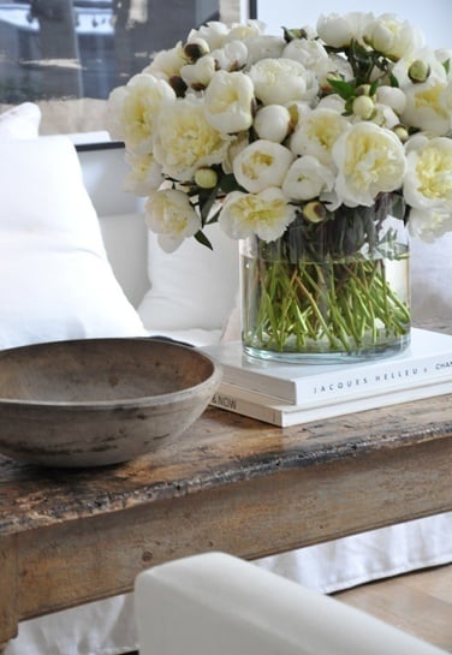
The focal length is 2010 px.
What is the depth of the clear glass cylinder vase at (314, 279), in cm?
251.9
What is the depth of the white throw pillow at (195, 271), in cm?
402.1
